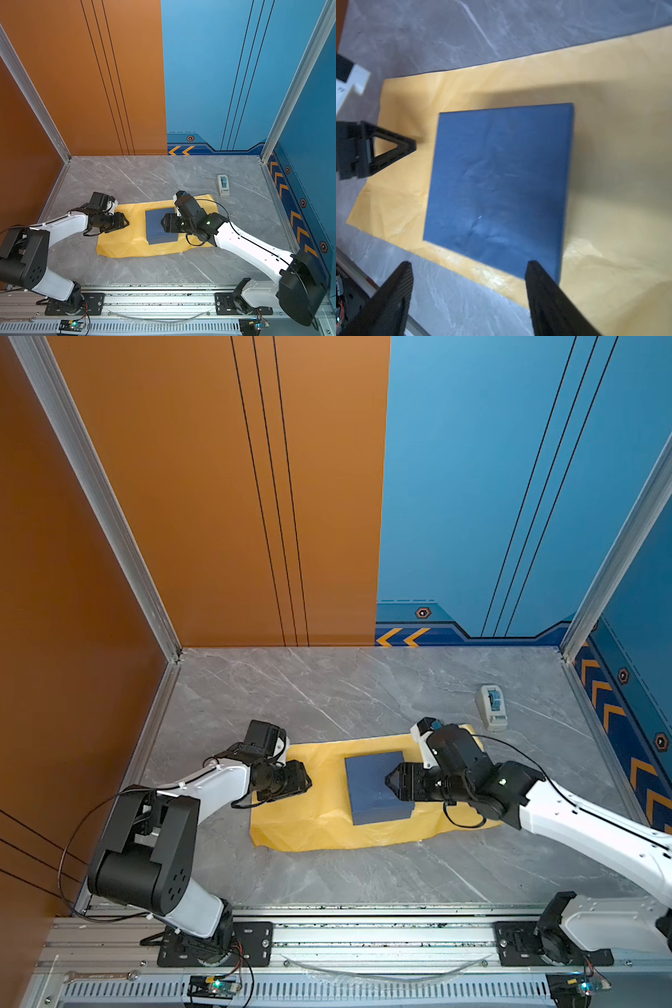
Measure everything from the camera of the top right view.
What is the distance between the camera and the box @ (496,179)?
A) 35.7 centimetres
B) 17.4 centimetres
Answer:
B
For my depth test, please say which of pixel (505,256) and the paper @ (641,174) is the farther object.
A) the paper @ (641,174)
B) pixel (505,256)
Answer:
A
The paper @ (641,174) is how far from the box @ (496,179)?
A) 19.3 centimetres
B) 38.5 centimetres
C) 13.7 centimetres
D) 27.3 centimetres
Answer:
C
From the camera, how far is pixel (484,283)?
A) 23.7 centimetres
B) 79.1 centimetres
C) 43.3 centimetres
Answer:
A
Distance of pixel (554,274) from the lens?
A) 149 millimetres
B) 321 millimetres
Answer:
A
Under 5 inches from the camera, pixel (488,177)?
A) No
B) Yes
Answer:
A
